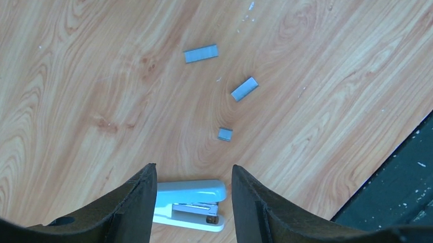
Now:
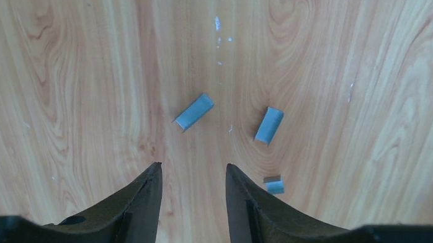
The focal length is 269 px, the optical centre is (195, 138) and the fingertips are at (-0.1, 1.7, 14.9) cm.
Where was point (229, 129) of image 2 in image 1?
[218, 79]
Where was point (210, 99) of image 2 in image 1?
[217, 51]
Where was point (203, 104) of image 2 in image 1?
[211, 52]
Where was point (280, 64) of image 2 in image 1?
[273, 53]
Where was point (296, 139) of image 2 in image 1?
[256, 108]
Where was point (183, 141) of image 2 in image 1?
[180, 71]
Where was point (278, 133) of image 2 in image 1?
[247, 98]
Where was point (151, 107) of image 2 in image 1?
[172, 34]
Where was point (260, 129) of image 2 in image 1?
[237, 90]
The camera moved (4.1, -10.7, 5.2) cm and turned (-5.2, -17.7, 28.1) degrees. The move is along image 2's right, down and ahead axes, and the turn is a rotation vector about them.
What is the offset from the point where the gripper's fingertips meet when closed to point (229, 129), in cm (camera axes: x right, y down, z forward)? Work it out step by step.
In image 1: (218, 79)
Lens distortion: small
With the camera's turn undone = (218, 79) rotated by (5.2, 17.7, -28.1) degrees = (264, 24)
Shift in y = 24 - 129 = -105 px
Pixels from centre = 24 - 138 = -114 px
Depth = (focal length × move down - pixels from centre × move ahead) / shift = (269 × (-10.7) - (-114) × 5.2) / (-105) = (-2878.3 - (-592.8)) / (-105) = -2285.5 / (-105) = 21.8 cm
Right of the camera = (x - centre x) × depth / focal length = (229 - 195) × 21.8 / 269 = 2.8 cm
Down from the camera = (y - centre y) × depth / focal length = (129 - 138) × 21.8 / 269 = -0.7 cm
Offset = (right, down, depth) - fingertips = (2.8, -0.7, 21.8) - (-0.1, 1.7, 14.9) = (2.9, -2.4, 6.9) cm
Is that point where the fingertips would close? no
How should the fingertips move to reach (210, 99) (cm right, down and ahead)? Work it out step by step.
In image 1: (217, 51)
Lens distortion: small
With the camera's turn undone = (217, 51) rotated by (5.2, 17.7, -28.1) degrees = (249, -2)
Shift in y = -2 - 99 = -101 px
Pixels from centre = -2 - 138 = -140 px
Depth = (focal length × move down - pixels from centre × move ahead) / shift = (269 × (-10.7) - (-140) × 5.2) / (-101) = (-2878.3 - (-728)) / (-101) = -2150.3 / (-101) = 21.3 cm
Right of the camera = (x - centre x) × depth / focal length = (210 - 195) × 21.3 / 269 = 1.2 cm
Down from the camera = (y - centre y) × depth / focal length = (99 - 138) × 21.3 / 269 = -3.1 cm
Offset = (right, down, depth) - fingertips = (1.2, -3.1, 21.3) - (-0.1, 1.7, 14.9) = (1.3, -4.8, 6.4) cm
Is that point where the fingertips would close? no
